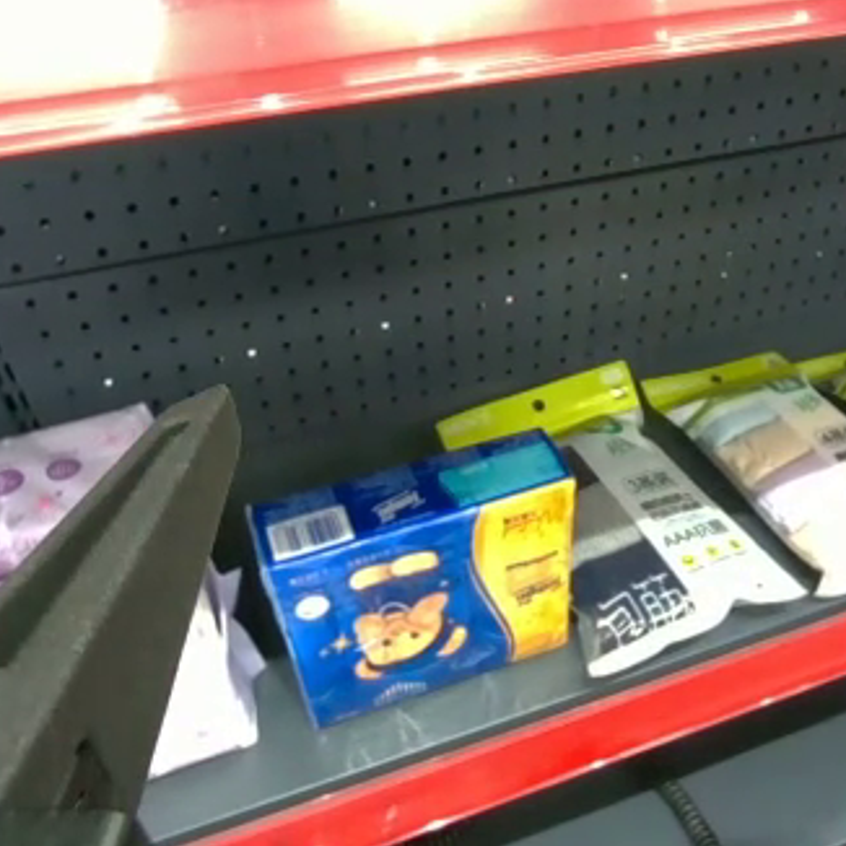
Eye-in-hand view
the blue cartoon box physical width: 156 millimetres
